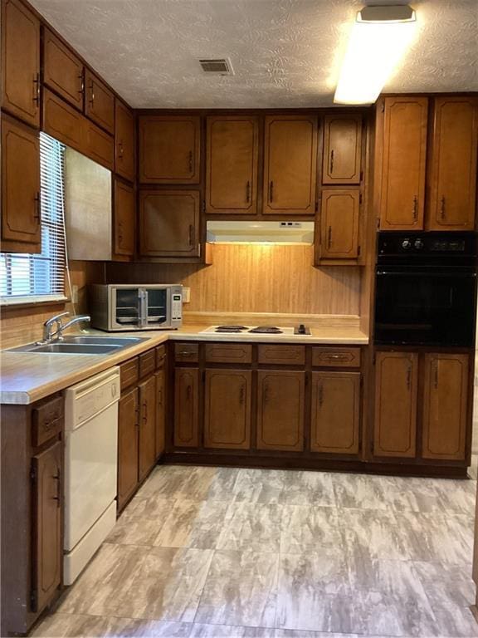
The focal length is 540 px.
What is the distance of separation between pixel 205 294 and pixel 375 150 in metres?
1.68

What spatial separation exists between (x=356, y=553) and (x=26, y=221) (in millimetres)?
2180

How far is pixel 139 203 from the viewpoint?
156 inches

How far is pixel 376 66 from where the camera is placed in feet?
9.25

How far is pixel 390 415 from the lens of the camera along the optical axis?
11.7 feet

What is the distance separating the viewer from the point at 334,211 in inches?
150

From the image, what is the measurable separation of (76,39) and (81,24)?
172 mm

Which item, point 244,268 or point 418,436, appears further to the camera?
point 244,268

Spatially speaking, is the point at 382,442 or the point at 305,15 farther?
the point at 382,442

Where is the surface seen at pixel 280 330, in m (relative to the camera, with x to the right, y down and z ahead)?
(0.31, 0.08, 3.99)

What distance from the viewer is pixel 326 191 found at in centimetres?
382

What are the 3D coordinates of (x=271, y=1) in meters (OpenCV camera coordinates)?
(0.14, -1.37, 2.31)

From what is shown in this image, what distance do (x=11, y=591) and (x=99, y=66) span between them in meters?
2.66

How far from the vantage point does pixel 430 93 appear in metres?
3.42

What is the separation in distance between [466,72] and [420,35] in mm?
649

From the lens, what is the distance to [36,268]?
3.17 metres

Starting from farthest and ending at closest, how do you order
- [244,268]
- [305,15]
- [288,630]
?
[244,268] → [305,15] → [288,630]

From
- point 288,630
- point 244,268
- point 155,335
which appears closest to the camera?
point 288,630

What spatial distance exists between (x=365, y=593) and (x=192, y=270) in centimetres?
273

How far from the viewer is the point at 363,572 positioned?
2.40 metres

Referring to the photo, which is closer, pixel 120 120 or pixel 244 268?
pixel 120 120

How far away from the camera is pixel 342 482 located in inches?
138

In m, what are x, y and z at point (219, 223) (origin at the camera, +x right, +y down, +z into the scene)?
(-0.14, -0.70, 3.89)
